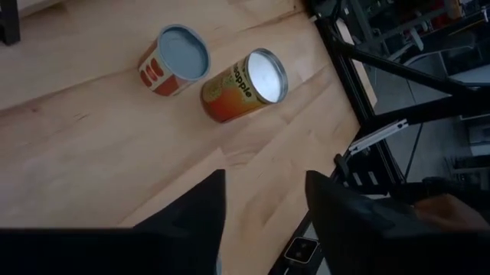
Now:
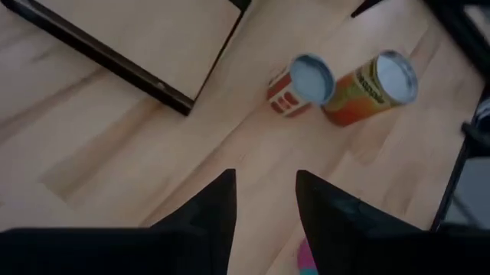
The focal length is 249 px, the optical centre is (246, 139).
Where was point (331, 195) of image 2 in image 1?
on the gripper
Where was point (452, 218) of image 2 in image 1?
[308, 235]
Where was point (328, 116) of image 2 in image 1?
[205, 106]
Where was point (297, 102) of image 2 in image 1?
[162, 73]
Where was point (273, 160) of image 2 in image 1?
[123, 133]
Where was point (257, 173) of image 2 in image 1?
[96, 141]
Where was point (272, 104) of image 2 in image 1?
[141, 73]
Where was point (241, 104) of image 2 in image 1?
[100, 61]
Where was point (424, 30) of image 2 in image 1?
[320, 67]
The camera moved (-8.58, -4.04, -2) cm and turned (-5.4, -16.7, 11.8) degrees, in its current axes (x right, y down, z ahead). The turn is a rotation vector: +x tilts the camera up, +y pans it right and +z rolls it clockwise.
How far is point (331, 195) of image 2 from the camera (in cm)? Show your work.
In image 1: it moves with the camera, so can't triangulate
Depth ≈ 8.0 cm
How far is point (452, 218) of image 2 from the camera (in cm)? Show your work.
In image 1: (308, 235)
Lens distortion: small
Without the rotation = (308, 235) rotated by (5.4, 16.7, -11.8) degrees = (409, 196)
Disparity in x = 409 - 452 = -43 px
Pixels from centre = 409 - 246 = 163 px
Depth = (focal length · move right - pixels from centre · move ahead) / disparity = (249 · (-8.58) - 163 · (-2)) / (-43) = (-2136.42 - (-326)) / (-43) = -1810.42 / (-43) = 42.1 cm
